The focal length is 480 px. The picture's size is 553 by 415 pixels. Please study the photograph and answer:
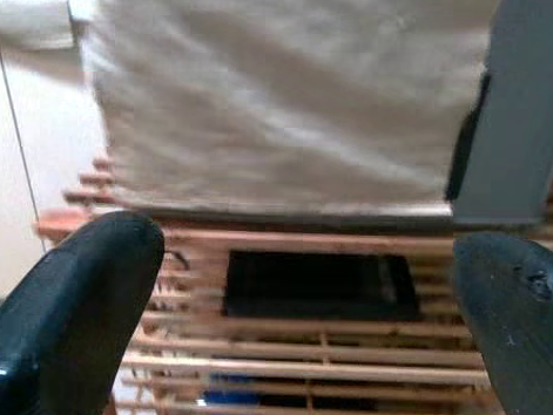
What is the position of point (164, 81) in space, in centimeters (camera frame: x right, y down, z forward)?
(-9.4, -10.5, 39.4)

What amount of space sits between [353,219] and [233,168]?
0.399 feet

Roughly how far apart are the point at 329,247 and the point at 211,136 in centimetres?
15.1

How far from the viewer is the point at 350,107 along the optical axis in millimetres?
392

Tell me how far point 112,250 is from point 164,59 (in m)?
0.335

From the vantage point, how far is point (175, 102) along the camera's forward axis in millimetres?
401

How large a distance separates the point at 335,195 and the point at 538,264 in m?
0.356

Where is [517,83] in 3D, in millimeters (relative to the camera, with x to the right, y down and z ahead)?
(192, -99, 384)

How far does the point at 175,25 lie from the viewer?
370 mm

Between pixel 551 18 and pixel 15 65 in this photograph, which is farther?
pixel 15 65

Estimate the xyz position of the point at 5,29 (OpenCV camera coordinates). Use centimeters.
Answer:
(-49.0, -32.1, 83.7)

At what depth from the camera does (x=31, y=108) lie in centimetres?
92.4

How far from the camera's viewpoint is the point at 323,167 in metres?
0.420

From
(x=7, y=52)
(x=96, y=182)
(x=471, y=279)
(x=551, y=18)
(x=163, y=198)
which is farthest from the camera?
(x=7, y=52)

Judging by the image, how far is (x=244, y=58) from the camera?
37.7 centimetres

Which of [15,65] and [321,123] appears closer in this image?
[321,123]

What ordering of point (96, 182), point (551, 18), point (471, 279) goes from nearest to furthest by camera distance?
point (471, 279) → point (551, 18) → point (96, 182)

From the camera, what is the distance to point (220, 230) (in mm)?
456

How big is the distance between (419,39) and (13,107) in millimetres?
852

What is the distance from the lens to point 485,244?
9.2cm

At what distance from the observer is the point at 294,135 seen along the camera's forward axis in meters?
0.407

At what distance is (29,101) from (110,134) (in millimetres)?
613

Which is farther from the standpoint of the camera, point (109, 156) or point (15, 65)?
point (15, 65)
